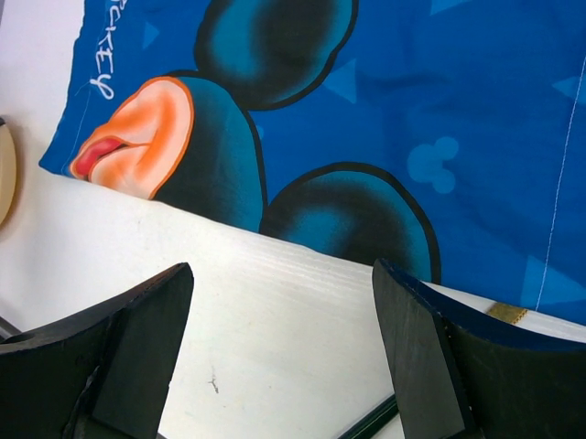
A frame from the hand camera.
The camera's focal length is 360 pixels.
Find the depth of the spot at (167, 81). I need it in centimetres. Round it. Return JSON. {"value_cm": 37}
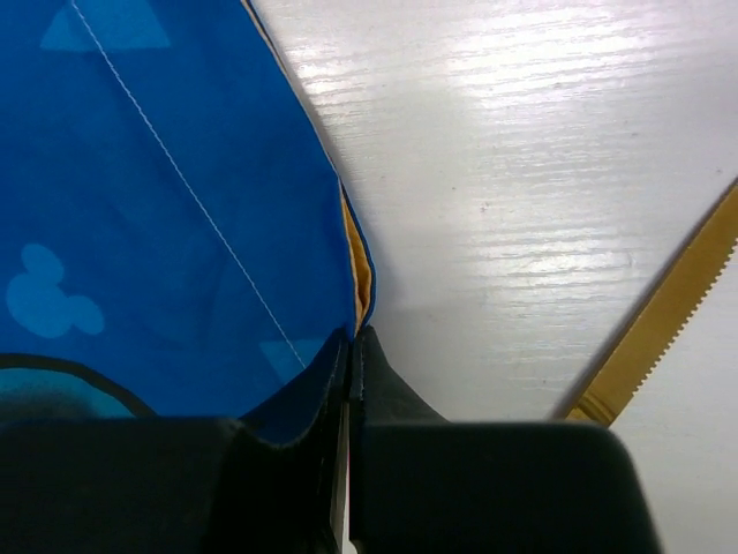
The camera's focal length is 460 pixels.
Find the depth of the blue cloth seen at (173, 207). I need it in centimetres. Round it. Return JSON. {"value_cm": 15}
